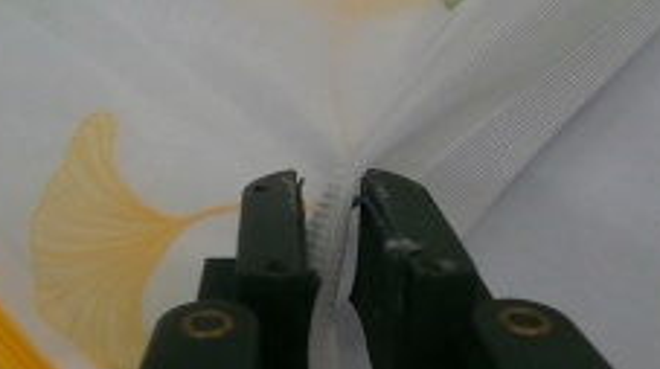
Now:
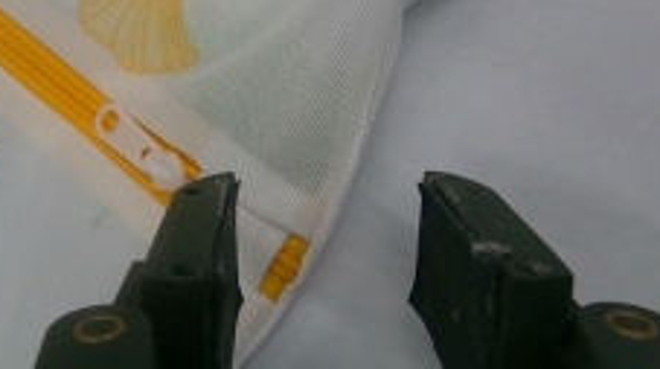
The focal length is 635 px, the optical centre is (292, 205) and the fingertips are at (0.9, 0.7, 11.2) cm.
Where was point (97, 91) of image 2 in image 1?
out of view
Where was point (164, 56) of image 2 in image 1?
[125, 355]
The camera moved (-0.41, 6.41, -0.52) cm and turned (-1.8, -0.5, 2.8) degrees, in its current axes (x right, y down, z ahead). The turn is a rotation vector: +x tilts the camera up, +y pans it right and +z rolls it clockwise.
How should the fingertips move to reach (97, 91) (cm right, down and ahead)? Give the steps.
Same point in image 1: out of view, so can't triangulate
Depth: about 14.8 cm
Right of the camera = (x - centre x) * depth / focal length = (97 - 292) * 14.8 / 635 = -4.5 cm
Down from the camera = (y - centre y) * depth / focal length = (91 - 205) * 14.8 / 635 = -2.7 cm
Offset = (right, down, depth) - fingertips = (-4.5, -2.7, 14.8) - (0.9, 0.7, 11.2) = (-5.4, -3.4, 3.6) cm
Between the fingers? no
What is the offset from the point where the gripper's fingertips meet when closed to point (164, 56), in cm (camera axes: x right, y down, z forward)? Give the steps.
Same point in image 1: (125, 355)
Lens distortion: small
Without the rotation = (125, 355) rotated by (1.8, 0.5, -2.8) degrees = (139, 342)
Disparity in y = 342 - 56 = 286 px
Pixels from centre = 342 - 205 = 137 px
Depth = (focal length * move down - pixels from centre * move ahead) / disparity = (635 * 6.41 - 137 * (-0.52)) / 286 = (4070.35 - (-71.24)) / 286 = 4141.59 / 286 = 14.5 cm
Right of the camera = (x - centre x) * depth / focal length = (164 - 292) * 14.5 / 635 = -2.9 cm
Down from the camera = (y - centre y) * depth / focal length = (56 - 205) * 14.5 / 635 = -3.4 cm
Offset = (right, down, depth) - fingertips = (-2.9, -3.4, 14.5) - (0.9, 0.7, 11.2) = (-3.8, -4.1, 3.3) cm
Between the fingers? no
